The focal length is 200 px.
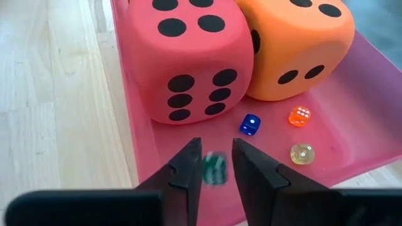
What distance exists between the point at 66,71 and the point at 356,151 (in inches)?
10.84

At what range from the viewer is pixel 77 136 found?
165 mm

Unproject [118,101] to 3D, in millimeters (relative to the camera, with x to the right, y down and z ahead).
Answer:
(-73, -10, 185)

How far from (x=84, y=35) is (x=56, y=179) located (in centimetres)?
15.7

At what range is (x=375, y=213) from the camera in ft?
0.113

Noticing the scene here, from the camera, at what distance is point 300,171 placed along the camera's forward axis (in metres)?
0.164

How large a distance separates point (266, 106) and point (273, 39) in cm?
7.1

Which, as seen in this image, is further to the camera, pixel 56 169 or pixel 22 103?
pixel 22 103

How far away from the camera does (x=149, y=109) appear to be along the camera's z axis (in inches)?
5.54

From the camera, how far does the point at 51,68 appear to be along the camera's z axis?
197 millimetres

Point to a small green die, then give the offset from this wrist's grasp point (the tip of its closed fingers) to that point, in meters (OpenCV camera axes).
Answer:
[216, 169], offset (-0.002, 0.011, -0.005)

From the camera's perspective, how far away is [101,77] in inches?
7.75

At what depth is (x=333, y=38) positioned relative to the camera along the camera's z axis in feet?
0.450

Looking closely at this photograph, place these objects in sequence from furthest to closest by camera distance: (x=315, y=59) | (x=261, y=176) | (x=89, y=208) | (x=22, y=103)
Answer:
(x=22, y=103) > (x=315, y=59) > (x=261, y=176) > (x=89, y=208)

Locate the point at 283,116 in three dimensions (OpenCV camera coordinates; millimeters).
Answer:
(78, 3, 188)

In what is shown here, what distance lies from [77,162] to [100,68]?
95 mm

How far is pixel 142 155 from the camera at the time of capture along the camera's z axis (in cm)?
15.9
